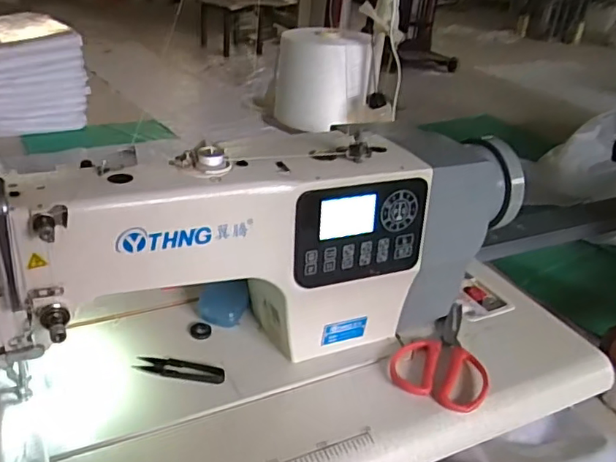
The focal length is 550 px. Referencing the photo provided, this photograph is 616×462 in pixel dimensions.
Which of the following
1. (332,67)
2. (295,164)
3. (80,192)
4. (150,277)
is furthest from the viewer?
(332,67)

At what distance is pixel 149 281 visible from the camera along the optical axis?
0.495 metres

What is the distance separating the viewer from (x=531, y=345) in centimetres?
70.4

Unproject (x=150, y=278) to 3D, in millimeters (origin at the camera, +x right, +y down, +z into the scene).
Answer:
(-142, 43, 494)

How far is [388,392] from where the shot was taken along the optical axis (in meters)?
0.607

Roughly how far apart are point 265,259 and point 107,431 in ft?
0.740

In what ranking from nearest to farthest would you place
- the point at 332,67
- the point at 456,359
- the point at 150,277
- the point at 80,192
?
the point at 80,192, the point at 150,277, the point at 456,359, the point at 332,67

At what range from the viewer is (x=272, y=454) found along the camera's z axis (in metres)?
0.524

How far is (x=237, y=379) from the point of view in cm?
59.7

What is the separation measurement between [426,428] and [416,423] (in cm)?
1.1

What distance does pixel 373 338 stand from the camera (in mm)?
691

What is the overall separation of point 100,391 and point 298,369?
212mm

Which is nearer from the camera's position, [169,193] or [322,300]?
[169,193]

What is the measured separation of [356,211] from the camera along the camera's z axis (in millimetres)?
555

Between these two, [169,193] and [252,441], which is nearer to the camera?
[169,193]

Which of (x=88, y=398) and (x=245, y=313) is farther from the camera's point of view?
(x=245, y=313)

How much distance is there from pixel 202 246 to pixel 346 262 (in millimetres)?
155

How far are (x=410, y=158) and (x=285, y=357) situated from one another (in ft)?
0.857

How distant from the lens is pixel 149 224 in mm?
468

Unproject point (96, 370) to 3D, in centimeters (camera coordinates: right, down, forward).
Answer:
(-22.7, 15.0, 58.4)

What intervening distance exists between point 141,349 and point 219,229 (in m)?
0.211

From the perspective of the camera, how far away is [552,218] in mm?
1504

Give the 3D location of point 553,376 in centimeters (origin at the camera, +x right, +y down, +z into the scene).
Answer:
(28.9, 17.1, 67.3)
